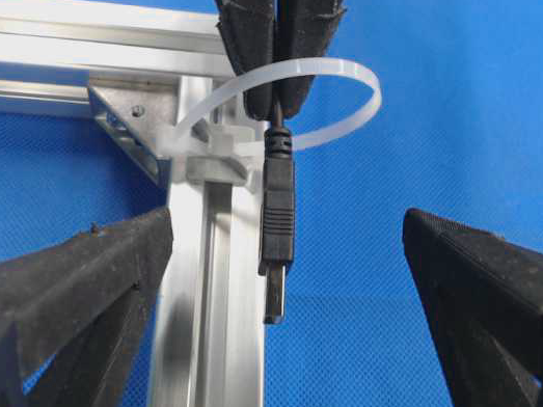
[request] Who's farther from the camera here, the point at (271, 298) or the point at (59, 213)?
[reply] The point at (59, 213).
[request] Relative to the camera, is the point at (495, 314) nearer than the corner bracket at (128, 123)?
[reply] Yep.
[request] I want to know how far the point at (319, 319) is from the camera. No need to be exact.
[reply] 21 centimeters.
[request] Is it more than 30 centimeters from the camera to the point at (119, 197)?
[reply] Nope.
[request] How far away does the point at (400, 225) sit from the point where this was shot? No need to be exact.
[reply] 24 centimeters.
